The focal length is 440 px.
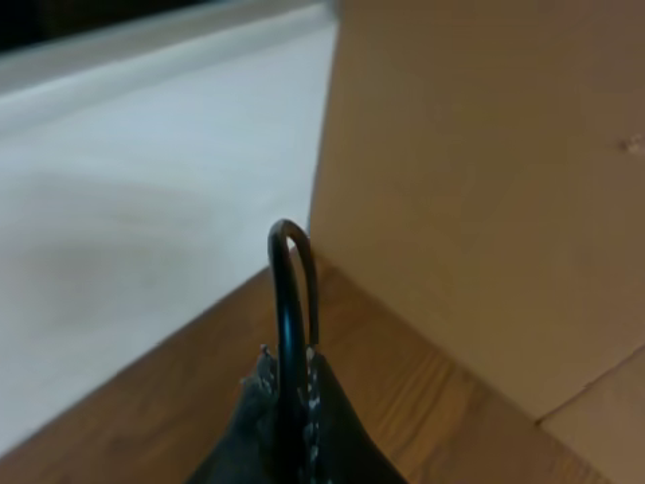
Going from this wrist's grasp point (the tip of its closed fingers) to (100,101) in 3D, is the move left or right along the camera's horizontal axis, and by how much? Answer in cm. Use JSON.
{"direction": "left", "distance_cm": 16.0}

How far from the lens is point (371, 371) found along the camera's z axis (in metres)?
0.595

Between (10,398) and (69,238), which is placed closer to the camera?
(69,238)

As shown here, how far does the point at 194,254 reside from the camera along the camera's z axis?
0.515 m

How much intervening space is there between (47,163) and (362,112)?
34.4 cm

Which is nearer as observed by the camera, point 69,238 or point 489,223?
point 69,238

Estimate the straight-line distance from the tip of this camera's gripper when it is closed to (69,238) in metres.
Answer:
0.339

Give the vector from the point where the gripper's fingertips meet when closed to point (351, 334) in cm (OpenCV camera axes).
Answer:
(4.8, 9.7, 53.5)

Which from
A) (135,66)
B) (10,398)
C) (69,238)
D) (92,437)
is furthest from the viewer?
(92,437)

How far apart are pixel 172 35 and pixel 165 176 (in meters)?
0.125

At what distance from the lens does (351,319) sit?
2.126 feet

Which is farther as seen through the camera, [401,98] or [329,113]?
[329,113]

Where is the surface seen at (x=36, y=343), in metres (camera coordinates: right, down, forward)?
(-0.274, 0.097, 0.394)

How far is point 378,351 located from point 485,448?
171 mm

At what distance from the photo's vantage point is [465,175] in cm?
47.1

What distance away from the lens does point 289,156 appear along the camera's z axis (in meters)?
0.556

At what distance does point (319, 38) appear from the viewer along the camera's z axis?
47.3 centimetres

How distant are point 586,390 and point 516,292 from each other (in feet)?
0.443

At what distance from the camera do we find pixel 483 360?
0.597m

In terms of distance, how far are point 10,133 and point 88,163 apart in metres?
0.062

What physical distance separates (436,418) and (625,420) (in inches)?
7.75

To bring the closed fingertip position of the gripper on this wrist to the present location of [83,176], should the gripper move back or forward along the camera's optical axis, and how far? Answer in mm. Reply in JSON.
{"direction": "forward", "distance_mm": 241}

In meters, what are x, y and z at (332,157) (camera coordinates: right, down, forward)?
(0.012, -0.113, 0.592)

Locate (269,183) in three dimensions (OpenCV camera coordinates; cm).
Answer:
(-6.9, -7.5, 55.7)

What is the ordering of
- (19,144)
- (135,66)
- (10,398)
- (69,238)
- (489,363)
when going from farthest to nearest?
(489,363) → (10,398) → (69,238) → (135,66) → (19,144)

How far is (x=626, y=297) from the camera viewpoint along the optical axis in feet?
1.398

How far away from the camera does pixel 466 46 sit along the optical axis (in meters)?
0.405
